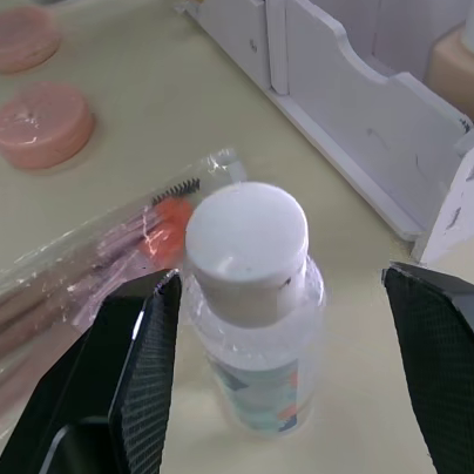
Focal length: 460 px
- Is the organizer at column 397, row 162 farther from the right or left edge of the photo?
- Left.
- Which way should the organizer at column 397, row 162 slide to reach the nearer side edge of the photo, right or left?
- Right.
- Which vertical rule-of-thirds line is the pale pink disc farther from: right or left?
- Right.
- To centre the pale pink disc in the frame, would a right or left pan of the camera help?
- Left.
